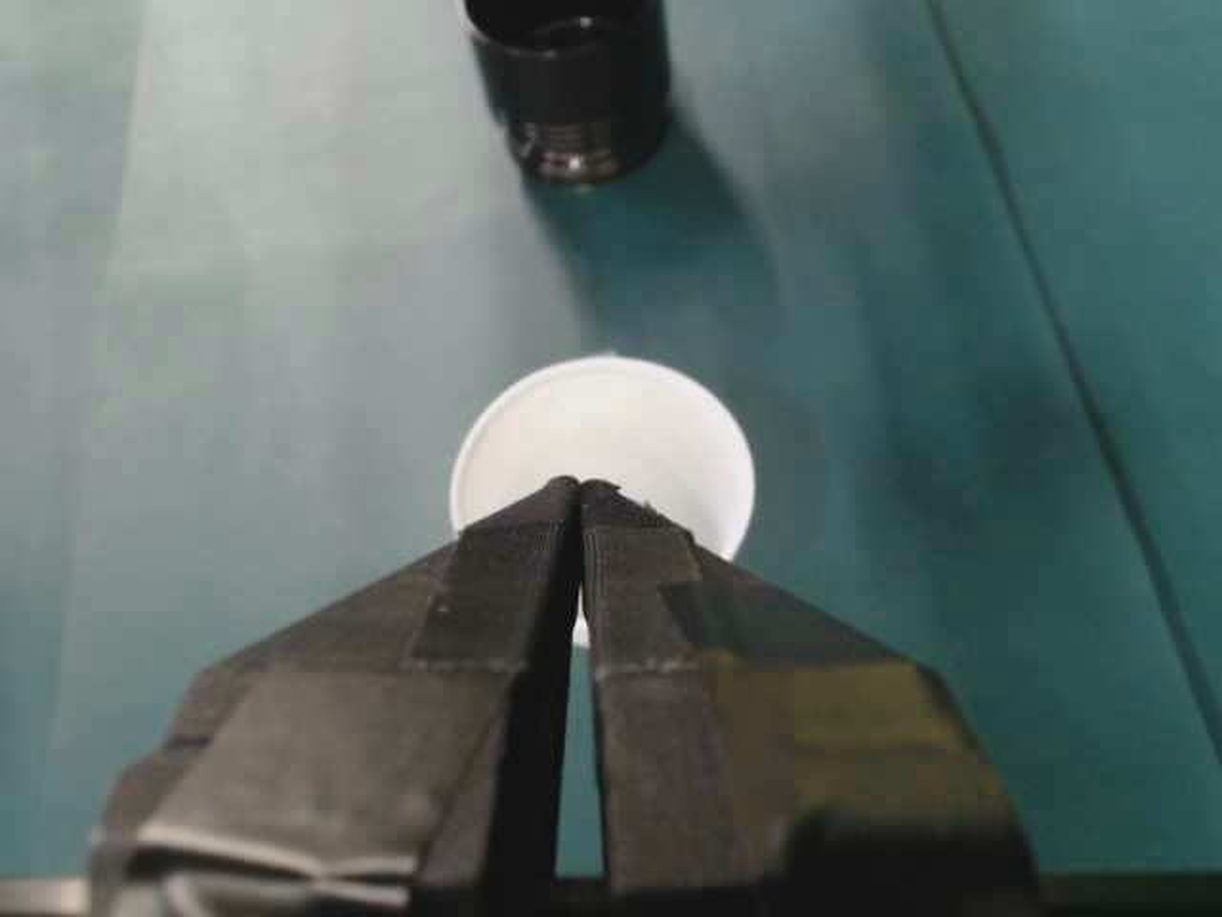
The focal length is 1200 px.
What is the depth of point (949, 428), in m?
0.383
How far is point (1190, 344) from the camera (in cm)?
38.9
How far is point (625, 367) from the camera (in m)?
0.319
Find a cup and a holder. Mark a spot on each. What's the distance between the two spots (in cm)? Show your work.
Cup: pixel (611, 423), depth ~ 33.6 cm
Holder: pixel (569, 79), depth ~ 39.6 cm
Gap across the image ~ 12.1 cm
Depth gap = 39.6 - 33.6 = 6.0 cm
Total distance = sqrt(gap across the image**2 + depth gap**2) = sqrt(12.1**2 + 6.0**2) = 13.5 cm
